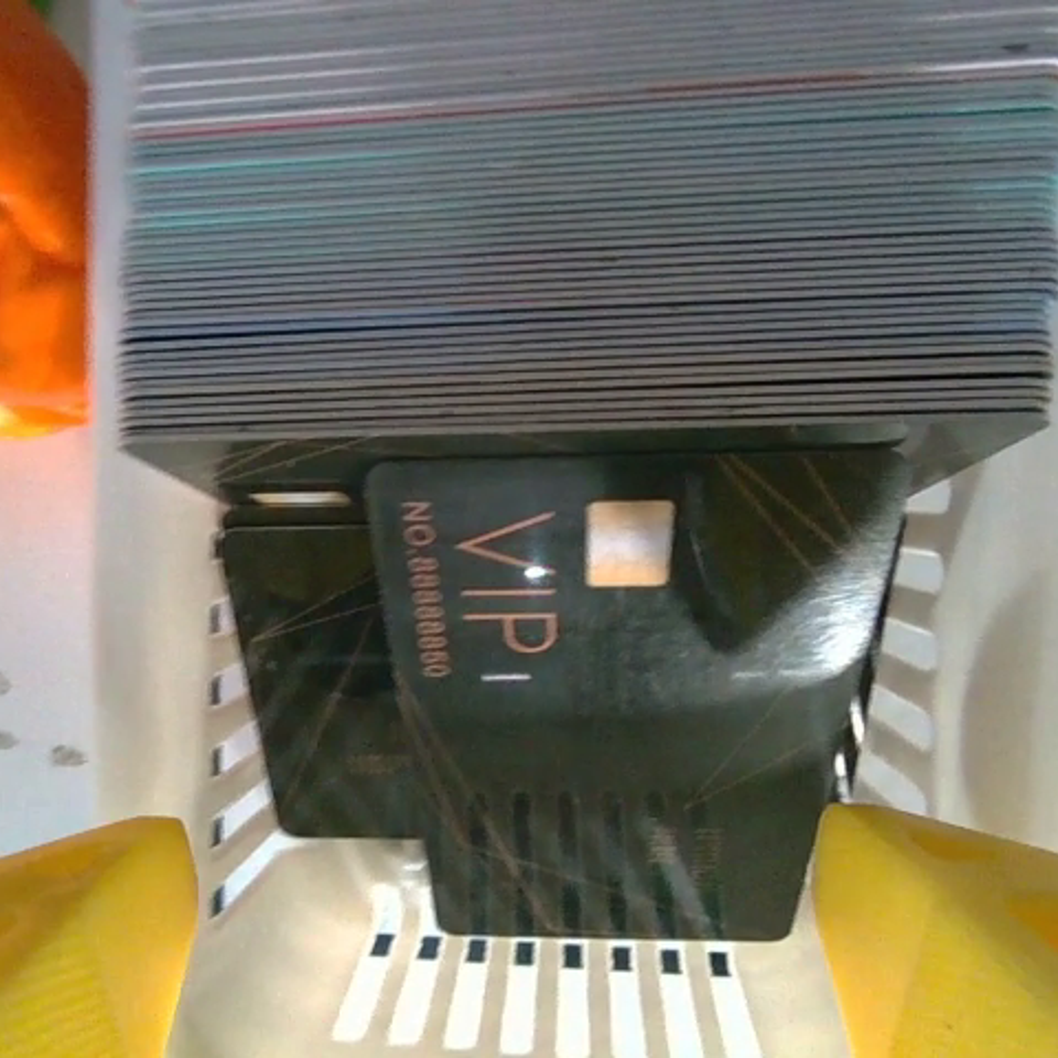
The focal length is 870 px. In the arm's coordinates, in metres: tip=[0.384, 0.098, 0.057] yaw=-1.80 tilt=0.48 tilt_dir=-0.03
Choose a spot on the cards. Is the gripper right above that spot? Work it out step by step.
Cards: pixel (591, 221)
Going straight down, the gripper lands at: (514, 803)
Offset right in the picture: about 0.011 m
Offset up in the picture: about 0.062 m
Picture right, in the arm's axes = (cos(yaw), sin(yaw)) = (cos(-1.80), sin(-1.80)) = (-0.227, -0.974)
Picture up, in the arm's axes = (-sin(yaw), cos(yaw)) = (0.974, -0.227)
Move = offset right * picture right + offset up * picture up = 0.011 * (-0.227, -0.974) + 0.062 * (0.974, -0.227) = (0.058, -0.025) m
Goal = tip + move = (0.384, 0.098) + (0.058, -0.025) = (0.442, 0.073) m
Distance to move = sqrt(0.058^2 + (-0.025)^2) = 0.063 m
Lined up (within 0.02 m)? 0.063 >= 0.02, so no
